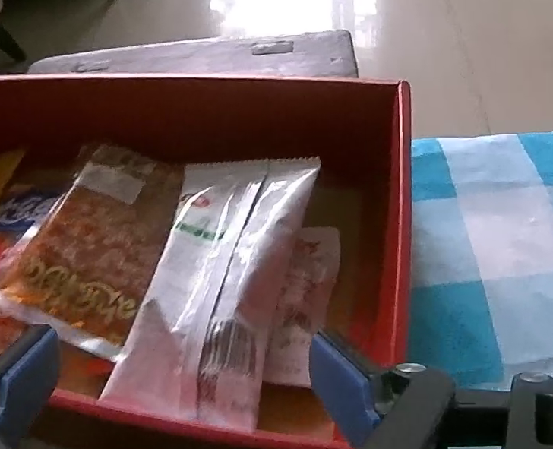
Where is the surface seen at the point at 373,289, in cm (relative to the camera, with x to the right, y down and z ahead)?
(4.6, 3.0, 26.5)

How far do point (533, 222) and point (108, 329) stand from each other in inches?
8.78

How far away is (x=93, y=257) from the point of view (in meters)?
0.261

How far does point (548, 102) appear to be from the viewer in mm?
689

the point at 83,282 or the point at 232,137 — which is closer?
the point at 83,282

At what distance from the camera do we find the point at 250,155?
1.001ft

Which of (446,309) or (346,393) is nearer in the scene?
(346,393)

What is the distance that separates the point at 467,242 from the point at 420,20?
625 mm

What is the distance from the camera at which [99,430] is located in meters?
0.183

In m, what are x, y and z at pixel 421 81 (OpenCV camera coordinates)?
(0.198, -0.188, 0.727)

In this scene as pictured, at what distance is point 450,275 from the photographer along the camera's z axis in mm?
271

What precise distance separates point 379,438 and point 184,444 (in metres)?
0.114

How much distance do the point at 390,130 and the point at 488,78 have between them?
52.7 centimetres

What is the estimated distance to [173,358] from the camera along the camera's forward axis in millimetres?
215

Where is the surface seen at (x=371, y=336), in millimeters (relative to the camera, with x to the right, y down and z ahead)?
(43, 49, 246)

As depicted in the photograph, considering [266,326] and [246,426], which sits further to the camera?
[266,326]

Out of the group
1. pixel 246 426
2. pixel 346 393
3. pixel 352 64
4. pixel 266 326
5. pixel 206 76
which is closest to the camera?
pixel 346 393

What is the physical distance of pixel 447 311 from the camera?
0.851 ft

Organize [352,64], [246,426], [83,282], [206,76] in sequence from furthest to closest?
1. [352,64]
2. [206,76]
3. [83,282]
4. [246,426]

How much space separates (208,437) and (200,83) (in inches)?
7.13

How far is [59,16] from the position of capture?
2.939ft

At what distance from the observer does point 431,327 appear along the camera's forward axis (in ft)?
0.838

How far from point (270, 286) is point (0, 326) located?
0.427 ft
